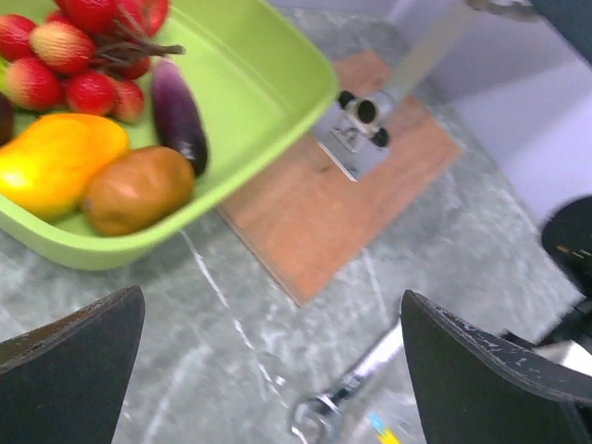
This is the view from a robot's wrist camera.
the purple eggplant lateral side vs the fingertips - left
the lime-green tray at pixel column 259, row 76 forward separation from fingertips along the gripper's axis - 0.39 meters
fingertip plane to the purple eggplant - 0.25 meters
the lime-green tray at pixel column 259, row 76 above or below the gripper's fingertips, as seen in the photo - above
